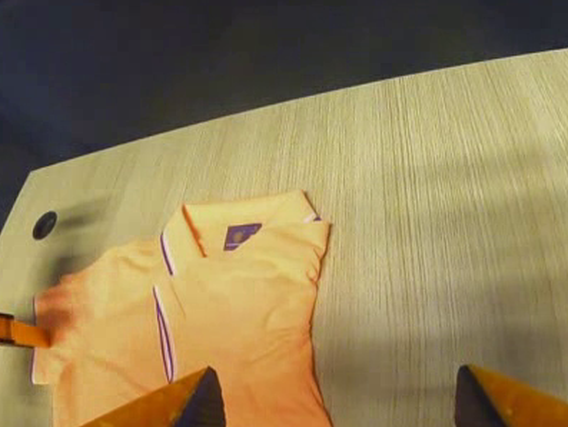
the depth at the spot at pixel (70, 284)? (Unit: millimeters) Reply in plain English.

I'd estimate 536 mm.

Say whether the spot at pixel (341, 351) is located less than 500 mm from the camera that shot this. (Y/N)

Y

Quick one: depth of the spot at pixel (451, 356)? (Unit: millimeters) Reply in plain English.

Close to 307 mm.

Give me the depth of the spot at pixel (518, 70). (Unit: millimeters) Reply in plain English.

Roughly 448 mm.

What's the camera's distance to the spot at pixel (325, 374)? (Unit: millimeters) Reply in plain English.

Its depth is about 342 mm.

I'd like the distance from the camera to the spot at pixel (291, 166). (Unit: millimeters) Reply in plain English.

About 504 mm from the camera.

